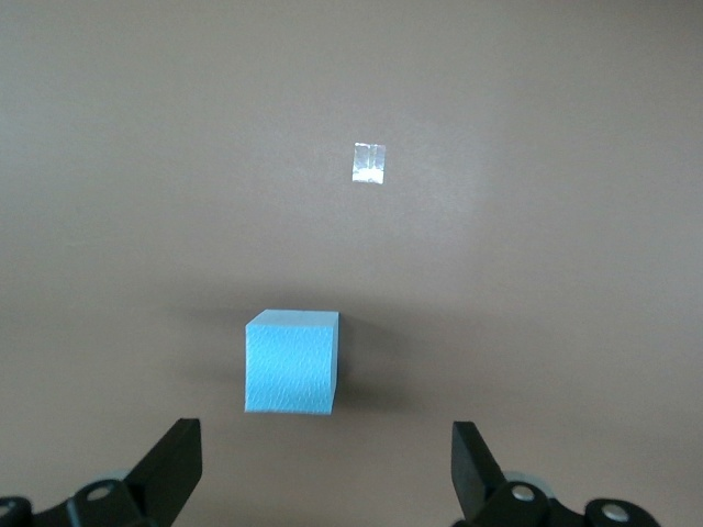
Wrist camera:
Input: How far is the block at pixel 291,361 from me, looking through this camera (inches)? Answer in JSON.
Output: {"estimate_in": 11.1}
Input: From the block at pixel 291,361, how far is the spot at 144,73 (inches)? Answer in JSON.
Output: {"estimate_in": 9.9}
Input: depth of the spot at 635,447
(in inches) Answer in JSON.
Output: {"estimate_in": 13.8}
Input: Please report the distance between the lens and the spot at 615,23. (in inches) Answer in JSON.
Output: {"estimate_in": 12.6}
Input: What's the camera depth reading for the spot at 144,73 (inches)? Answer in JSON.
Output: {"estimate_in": 13.0}
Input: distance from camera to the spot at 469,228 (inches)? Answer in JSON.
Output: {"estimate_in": 13.3}
